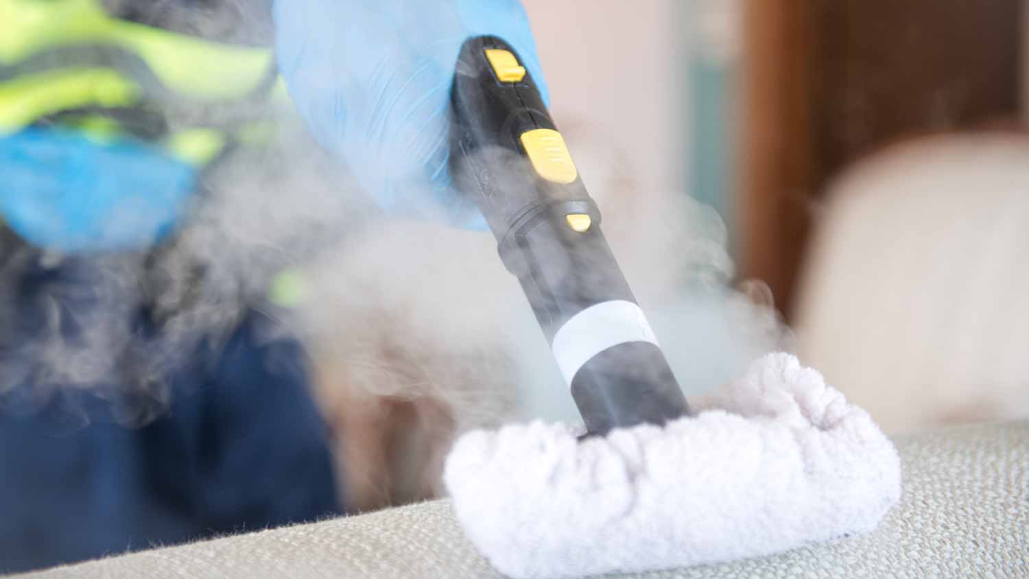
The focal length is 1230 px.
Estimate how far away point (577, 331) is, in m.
0.579
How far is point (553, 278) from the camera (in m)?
0.593
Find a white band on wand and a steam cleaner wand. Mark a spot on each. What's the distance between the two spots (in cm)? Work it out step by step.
White band on wand: pixel (598, 333), depth: about 57.3 cm
Steam cleaner wand: pixel (556, 243), depth: about 59.4 cm
Gap across the image: about 4.7 cm
Depth gap = 59.4 - 57.3 = 2.1 cm
Total distance = sqrt(gap across the image^2 + depth gap^2) = sqrt(4.7^2 + 2.1^2) = 5.1 cm
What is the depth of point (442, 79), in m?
0.725
